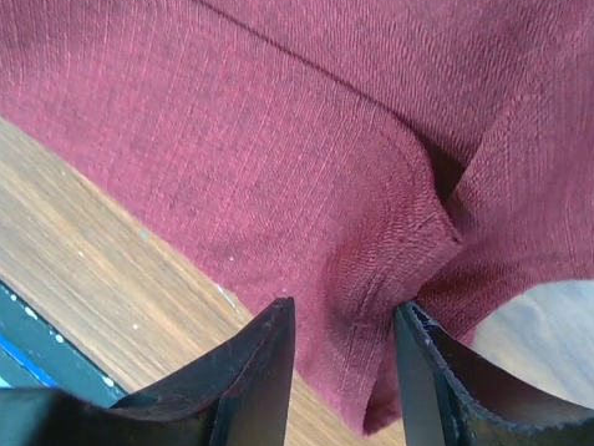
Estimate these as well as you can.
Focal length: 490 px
1. I need to know which of the spot at column 471, row 196 and the spot at column 268, row 141 is farther from the camera.
The spot at column 268, row 141
2. I need to know which of the spot at column 61, row 165 and the spot at column 367, row 302 is farther from the camera.
The spot at column 61, row 165
3. I need to know which of the spot at column 321, row 189 and the spot at column 523, row 262 is farther from the camera.
The spot at column 321, row 189
